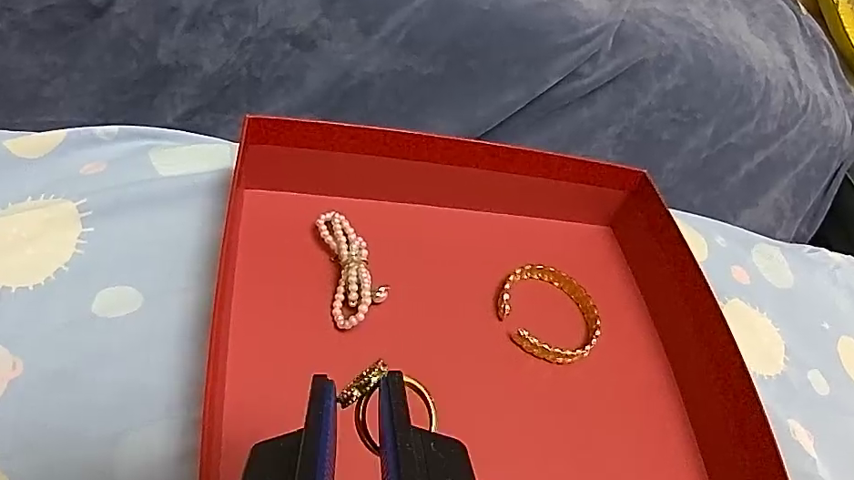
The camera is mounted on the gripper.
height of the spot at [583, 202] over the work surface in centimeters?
1.8
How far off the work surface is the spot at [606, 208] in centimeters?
1.6
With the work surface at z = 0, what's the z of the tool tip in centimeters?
9.4
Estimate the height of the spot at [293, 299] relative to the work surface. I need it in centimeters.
0.0
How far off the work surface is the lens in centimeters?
21.3
